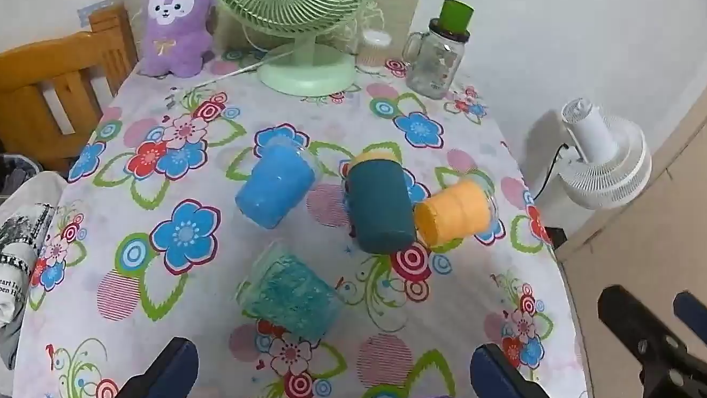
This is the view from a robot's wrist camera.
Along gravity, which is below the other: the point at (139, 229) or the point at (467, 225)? It's the point at (139, 229).
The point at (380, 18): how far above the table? It's 3.5 inches up.
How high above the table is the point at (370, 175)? It's 2.0 inches up.
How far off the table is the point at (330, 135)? Its height is 0.0 inches.
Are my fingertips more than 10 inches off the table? No.
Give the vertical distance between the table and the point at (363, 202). It's 1.7 inches up.
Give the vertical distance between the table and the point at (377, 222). Its height is 1.9 inches.
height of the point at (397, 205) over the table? Its height is 2.0 inches.
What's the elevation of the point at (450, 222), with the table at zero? Its height is 1.9 inches.
